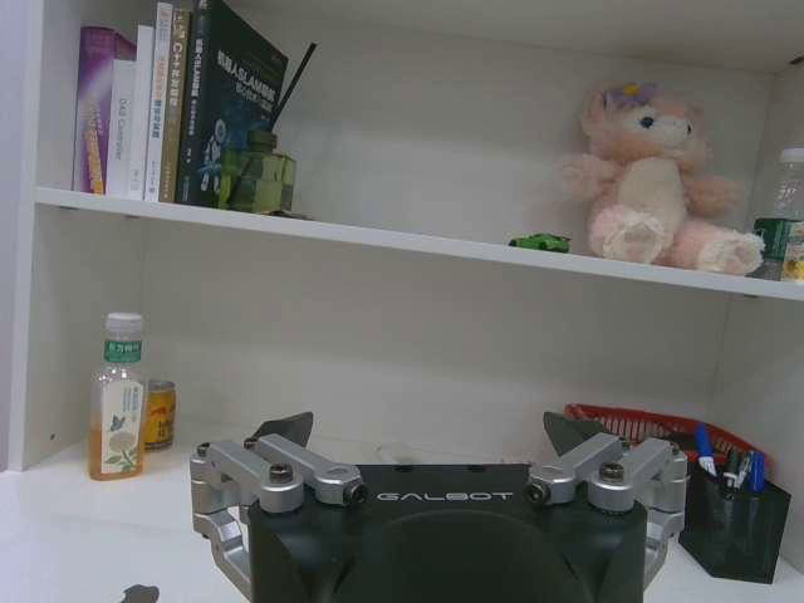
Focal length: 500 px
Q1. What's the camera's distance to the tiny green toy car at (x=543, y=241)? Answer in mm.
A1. around 609mm

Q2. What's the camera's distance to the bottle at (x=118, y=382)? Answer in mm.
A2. around 598mm

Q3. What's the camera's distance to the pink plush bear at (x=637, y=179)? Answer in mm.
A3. around 676mm

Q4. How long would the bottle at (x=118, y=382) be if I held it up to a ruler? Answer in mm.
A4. around 209mm

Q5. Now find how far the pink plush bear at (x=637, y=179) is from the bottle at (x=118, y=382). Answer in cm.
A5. around 72.4cm

